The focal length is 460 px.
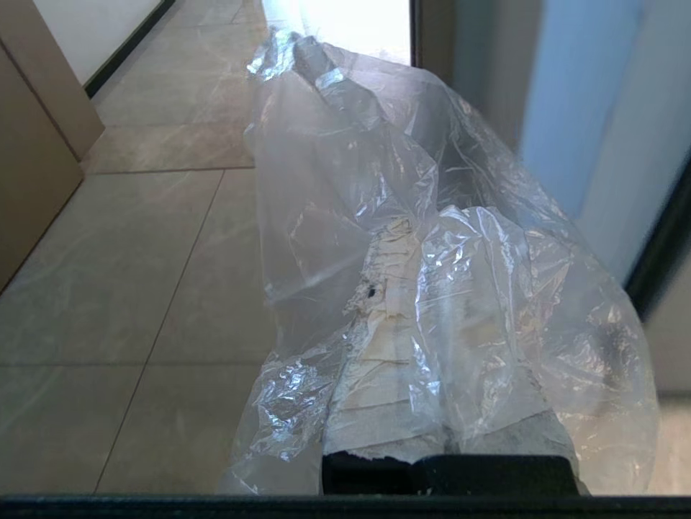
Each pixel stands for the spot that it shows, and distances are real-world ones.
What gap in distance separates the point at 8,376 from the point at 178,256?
0.39 meters

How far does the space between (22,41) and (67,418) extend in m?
0.96

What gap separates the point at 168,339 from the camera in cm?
96.0

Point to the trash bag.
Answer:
(465, 287)

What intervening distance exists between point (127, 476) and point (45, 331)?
406 mm

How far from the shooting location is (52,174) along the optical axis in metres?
1.27

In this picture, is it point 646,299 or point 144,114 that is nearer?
point 646,299

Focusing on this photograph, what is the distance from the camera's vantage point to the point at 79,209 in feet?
4.24

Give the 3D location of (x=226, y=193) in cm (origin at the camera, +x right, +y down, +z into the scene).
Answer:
(-31.3, -17.4, 126.7)

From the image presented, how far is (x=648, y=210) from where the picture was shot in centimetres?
50.8

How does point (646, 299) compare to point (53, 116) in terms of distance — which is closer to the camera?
point (646, 299)

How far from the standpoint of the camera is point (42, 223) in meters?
1.22

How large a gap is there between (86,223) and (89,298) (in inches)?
10.77

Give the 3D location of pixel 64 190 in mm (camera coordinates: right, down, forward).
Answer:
(-747, -183, 1303)

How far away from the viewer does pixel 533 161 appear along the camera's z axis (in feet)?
2.22

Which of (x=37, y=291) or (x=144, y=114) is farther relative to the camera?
(x=144, y=114)

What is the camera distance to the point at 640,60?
15.38 inches

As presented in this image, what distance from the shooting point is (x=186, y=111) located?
5.251 ft
